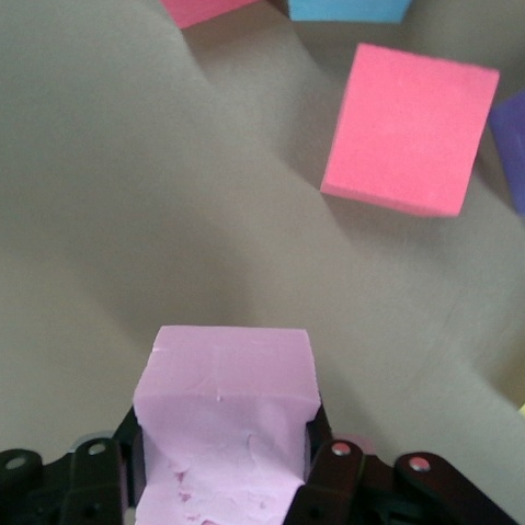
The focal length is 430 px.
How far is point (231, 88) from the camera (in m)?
0.245
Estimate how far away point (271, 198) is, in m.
0.250
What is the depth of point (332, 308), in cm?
25.4
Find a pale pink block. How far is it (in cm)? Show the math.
Pixel: (227, 396)
Endpoints: (141, 425), (305, 425)
Apparent span = 305 - 141 = 164 px
Actual span ≈ 4.9 cm
Distance = focal length × actual span / apparent span = 430 × 4.9 / 164 = 12.8 cm
